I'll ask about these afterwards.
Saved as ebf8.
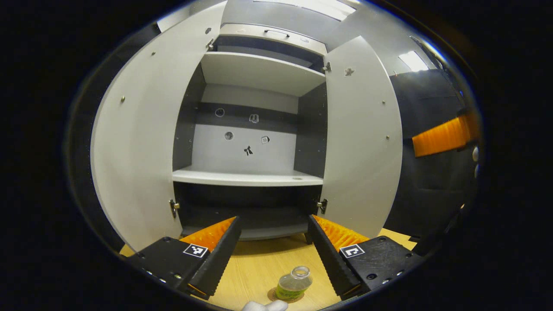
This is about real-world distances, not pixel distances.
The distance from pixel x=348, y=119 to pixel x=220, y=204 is 24.7 inches.
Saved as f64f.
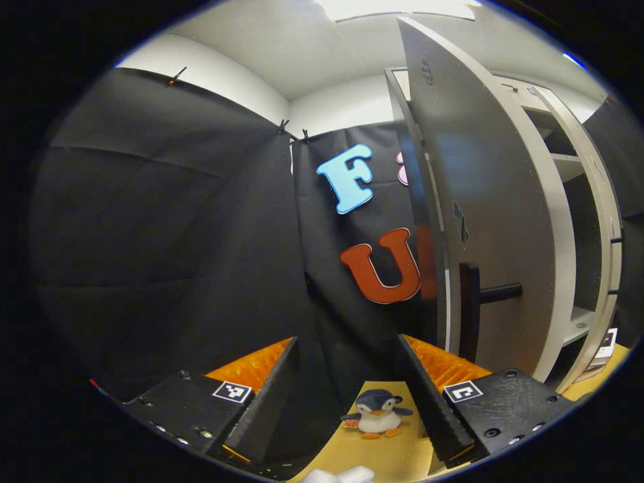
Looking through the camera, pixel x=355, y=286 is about 34.8 inches away.
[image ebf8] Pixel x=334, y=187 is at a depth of 15.6 inches.
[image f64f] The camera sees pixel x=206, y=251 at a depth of 21.7 inches.
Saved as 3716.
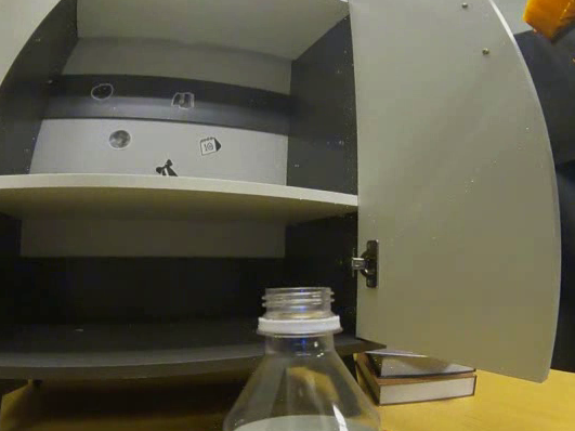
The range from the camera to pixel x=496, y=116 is 10.5 inches.
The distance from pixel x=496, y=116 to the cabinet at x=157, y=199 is 14.3 inches.
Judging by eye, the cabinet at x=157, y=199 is 15.2 inches from the camera.
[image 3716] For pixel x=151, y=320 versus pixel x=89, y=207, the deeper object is pixel x=151, y=320.
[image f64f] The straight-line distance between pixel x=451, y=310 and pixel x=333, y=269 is 25.7 inches.
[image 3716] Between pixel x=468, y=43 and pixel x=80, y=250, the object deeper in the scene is pixel x=80, y=250.
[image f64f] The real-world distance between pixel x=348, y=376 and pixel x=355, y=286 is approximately 21.5 inches.
